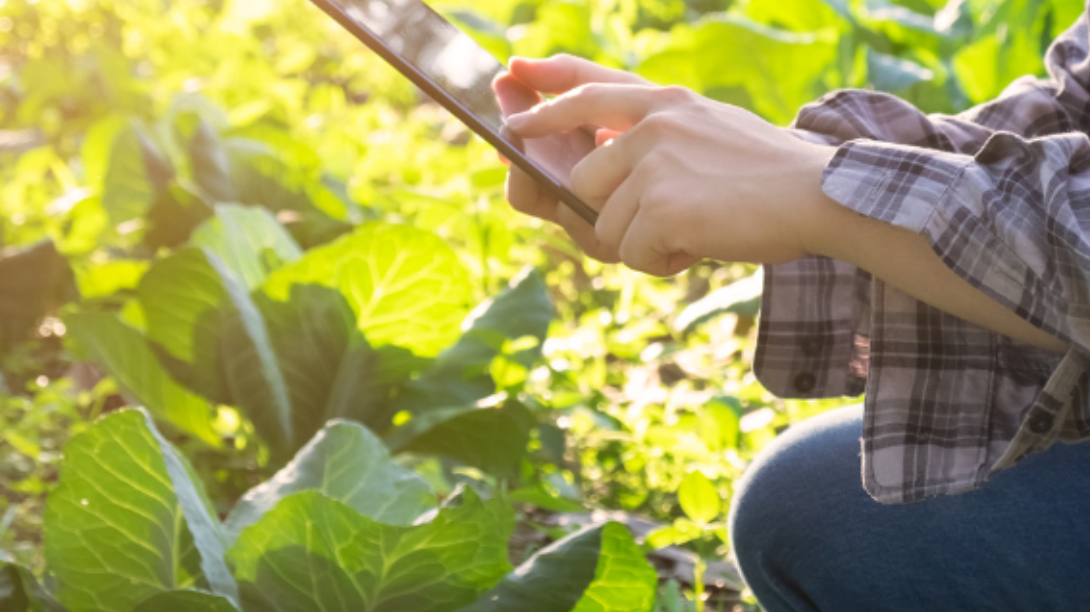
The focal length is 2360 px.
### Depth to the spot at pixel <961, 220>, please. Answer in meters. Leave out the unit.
1.07

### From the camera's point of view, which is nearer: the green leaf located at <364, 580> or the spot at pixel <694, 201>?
spot at pixel <694, 201>

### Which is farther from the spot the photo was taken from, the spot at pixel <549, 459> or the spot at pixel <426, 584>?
spot at pixel <549, 459>

